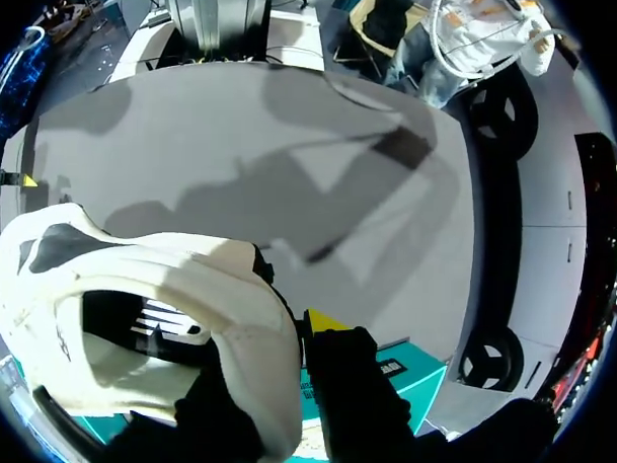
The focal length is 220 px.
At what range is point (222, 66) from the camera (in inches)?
12.30

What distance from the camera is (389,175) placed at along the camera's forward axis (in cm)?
41.5

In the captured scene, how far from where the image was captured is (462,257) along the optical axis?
50.0 cm

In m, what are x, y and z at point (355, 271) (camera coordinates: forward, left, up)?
(0.392, -0.088, -0.074)

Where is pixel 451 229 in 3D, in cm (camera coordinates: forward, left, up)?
(47.9, -38.0, 0.5)

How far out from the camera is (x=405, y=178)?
42.8 centimetres

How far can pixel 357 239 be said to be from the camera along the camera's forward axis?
39.3cm

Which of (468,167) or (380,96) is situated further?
(468,167)

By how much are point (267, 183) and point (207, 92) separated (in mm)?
222

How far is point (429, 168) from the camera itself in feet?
1.483

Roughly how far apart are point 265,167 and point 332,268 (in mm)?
211

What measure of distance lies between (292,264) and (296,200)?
110mm

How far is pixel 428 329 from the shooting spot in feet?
1.520

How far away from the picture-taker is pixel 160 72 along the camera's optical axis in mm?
272

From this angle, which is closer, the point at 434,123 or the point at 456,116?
the point at 434,123

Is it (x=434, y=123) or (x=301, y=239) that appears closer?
(x=301, y=239)

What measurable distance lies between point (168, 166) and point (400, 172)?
45.5cm
